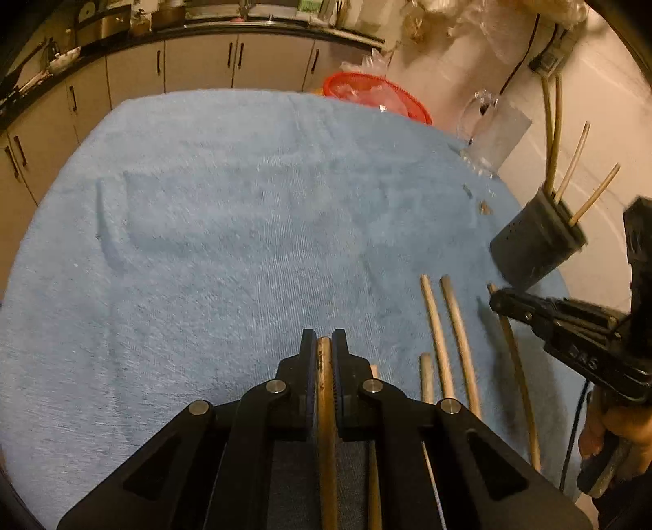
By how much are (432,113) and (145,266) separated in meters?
0.918

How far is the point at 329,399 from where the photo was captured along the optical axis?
113 millimetres

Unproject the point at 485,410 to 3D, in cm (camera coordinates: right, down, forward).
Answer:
(11.7, 10.1, 13.3)

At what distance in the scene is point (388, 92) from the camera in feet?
1.626

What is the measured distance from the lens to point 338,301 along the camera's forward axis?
0.151 meters

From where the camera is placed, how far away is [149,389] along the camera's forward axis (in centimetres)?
9.3

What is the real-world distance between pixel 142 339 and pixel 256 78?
1312 mm

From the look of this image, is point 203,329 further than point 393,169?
No

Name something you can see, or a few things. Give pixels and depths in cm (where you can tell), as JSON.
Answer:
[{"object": "red mesh basket", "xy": [375, 98]}, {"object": "clear plastic jug", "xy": [493, 139]}, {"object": "blue terry towel", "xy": [245, 245], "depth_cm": 15.4}]

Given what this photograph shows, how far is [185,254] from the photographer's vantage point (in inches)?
5.46

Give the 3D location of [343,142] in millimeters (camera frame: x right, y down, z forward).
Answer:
(22, -148, 260)

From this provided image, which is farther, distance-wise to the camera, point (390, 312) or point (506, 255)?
point (506, 255)

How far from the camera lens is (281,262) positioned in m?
0.155

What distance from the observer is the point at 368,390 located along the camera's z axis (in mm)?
76

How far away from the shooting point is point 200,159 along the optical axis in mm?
188

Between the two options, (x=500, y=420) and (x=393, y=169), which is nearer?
(x=500, y=420)

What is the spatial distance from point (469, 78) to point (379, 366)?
82.7 centimetres

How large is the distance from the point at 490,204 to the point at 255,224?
0.324 meters
